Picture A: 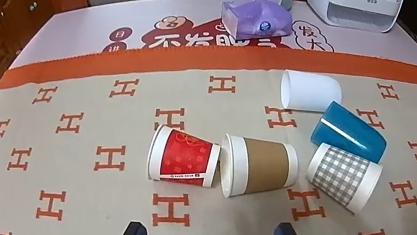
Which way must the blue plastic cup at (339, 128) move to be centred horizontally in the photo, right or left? left
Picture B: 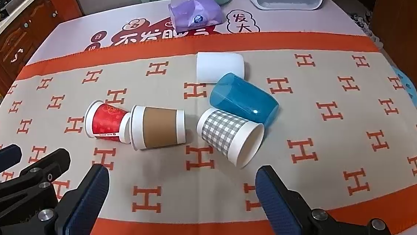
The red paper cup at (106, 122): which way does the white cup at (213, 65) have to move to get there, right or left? left
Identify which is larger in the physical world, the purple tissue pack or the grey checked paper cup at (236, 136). the purple tissue pack
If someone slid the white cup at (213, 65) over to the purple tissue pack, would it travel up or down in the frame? up
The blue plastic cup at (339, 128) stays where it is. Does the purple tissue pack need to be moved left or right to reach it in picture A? right
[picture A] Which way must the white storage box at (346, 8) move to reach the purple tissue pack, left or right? left
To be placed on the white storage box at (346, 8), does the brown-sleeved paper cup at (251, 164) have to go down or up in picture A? up
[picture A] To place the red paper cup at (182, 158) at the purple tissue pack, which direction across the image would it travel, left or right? right
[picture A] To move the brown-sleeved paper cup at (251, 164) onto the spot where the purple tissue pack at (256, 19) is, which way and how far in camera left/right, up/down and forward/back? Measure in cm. right by 5.1 cm; up by 30.5 cm; forward by 22.2 cm
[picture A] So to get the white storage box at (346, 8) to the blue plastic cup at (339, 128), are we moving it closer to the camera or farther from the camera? closer
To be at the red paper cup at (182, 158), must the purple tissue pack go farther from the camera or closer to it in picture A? closer
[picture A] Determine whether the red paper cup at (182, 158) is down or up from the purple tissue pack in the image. down
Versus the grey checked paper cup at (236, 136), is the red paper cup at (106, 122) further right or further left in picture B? left
